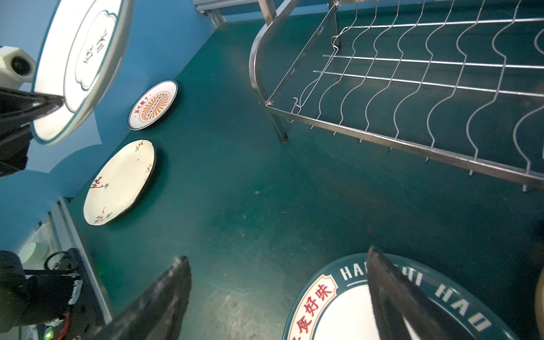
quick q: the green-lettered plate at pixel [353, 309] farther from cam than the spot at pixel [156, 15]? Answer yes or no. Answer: No
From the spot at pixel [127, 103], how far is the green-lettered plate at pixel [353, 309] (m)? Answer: About 0.717 metres
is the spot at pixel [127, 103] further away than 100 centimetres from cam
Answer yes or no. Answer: No
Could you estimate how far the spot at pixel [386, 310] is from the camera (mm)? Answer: About 80 millimetres
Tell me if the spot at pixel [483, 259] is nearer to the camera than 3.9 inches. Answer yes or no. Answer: No
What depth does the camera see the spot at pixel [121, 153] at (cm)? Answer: About 50.5 centimetres
